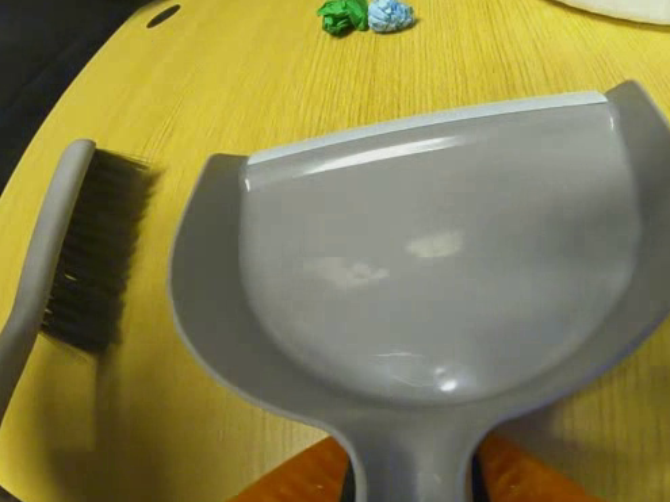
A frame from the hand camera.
the grey dustpan at [439, 246] z-depth (cm): 16
range to the small grey broom at [53, 287] (cm): 21
range delta the spot at [567, 218] minus the spot at [563, 440] (cm): 3
